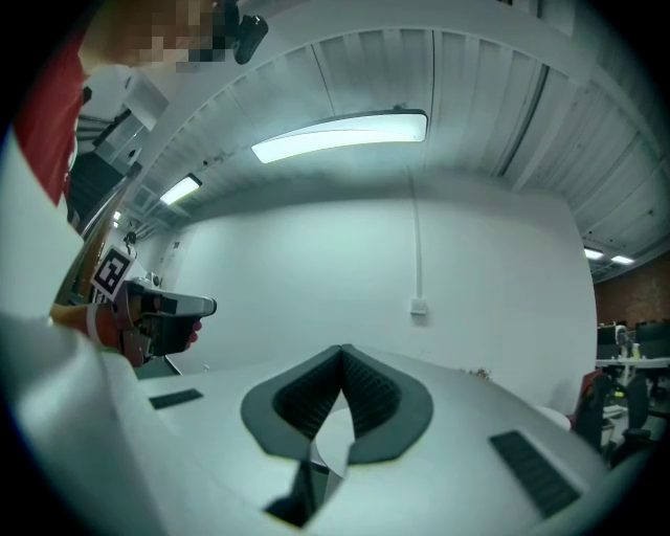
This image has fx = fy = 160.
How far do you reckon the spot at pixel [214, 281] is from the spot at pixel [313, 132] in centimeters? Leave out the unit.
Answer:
169.4
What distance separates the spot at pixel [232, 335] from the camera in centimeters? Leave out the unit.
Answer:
117.1
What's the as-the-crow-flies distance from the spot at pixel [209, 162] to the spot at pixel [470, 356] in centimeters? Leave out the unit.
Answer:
310.4
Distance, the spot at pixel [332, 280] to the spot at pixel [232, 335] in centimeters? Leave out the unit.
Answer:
103.0
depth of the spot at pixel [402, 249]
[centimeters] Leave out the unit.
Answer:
106.8
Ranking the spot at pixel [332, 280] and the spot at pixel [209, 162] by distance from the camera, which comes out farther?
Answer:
spot at pixel [209, 162]
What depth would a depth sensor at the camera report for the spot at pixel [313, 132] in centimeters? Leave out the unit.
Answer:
81.5
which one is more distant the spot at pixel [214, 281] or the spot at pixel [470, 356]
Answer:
spot at pixel [214, 281]
